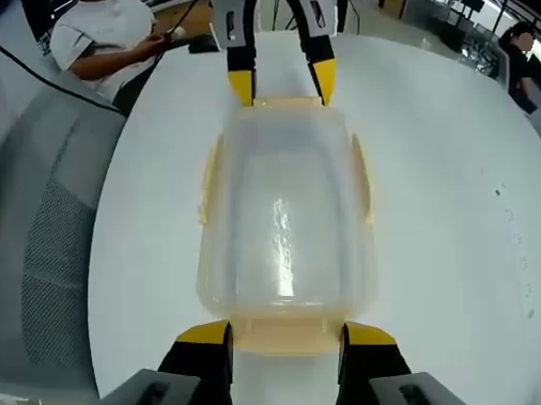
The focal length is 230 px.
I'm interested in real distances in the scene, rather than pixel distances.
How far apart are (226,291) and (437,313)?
0.686 feet

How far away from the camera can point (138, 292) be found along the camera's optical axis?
0.19m

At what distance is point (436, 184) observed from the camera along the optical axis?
0.740 ft

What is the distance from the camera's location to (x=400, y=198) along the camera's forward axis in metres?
0.22

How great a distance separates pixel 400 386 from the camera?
0.136 ft

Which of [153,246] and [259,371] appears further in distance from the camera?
[153,246]

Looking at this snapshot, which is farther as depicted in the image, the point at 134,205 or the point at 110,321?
the point at 134,205

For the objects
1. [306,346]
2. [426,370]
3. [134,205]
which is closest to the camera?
[306,346]

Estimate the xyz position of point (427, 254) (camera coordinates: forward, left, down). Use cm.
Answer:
(18.8, -16.2, 5.3)

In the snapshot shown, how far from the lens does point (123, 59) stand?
56.2cm

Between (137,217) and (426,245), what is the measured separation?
1.049 ft

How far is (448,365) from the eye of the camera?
129 mm

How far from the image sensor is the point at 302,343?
101 millimetres

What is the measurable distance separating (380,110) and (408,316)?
0.28 metres

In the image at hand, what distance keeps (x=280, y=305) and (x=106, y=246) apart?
8.35 inches

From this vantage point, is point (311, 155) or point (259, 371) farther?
point (311, 155)

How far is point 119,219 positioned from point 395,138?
365 mm

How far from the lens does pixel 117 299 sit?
0.606 ft

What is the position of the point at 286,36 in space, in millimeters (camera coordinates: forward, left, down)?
(421, -29, -387)

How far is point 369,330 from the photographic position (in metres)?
0.08

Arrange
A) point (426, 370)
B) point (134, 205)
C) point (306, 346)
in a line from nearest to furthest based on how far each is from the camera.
point (306, 346)
point (426, 370)
point (134, 205)

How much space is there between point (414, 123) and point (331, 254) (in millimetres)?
245

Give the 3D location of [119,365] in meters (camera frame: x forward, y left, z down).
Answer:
(0.150, 0.165, 0.169)
